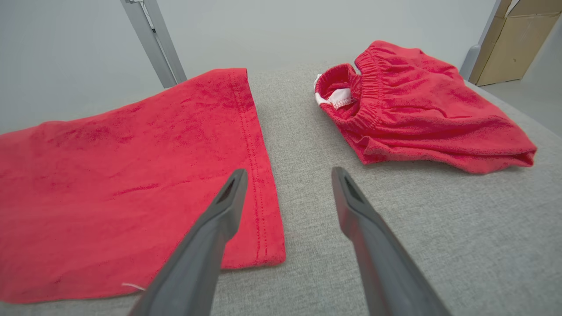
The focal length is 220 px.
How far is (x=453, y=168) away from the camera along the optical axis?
0.575 ft

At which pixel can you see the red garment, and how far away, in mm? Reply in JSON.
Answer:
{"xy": [417, 114], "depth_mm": 164}

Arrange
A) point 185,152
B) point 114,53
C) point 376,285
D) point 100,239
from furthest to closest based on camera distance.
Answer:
point 114,53 → point 185,152 → point 100,239 → point 376,285

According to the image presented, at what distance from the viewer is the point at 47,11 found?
46.7cm

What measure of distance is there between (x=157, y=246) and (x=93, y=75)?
2.246ft

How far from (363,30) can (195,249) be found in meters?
0.73

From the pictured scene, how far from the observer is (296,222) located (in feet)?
0.51

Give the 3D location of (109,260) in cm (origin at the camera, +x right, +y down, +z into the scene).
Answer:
(-11.3, 6.8, 13.7)

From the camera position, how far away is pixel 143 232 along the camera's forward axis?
152 millimetres

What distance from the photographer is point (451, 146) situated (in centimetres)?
16.6

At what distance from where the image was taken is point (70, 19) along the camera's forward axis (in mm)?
489

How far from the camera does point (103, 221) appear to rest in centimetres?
16.0

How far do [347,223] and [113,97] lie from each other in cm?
78.3

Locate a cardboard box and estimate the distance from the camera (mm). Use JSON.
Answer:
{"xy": [518, 39], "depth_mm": 803}

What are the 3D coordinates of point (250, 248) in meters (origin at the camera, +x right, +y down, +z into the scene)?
(-0.020, 0.060, 0.140)

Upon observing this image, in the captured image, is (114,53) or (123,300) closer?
(123,300)

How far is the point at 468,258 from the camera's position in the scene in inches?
5.12

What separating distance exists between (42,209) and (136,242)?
0.10 m

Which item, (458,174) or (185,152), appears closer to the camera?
(458,174)
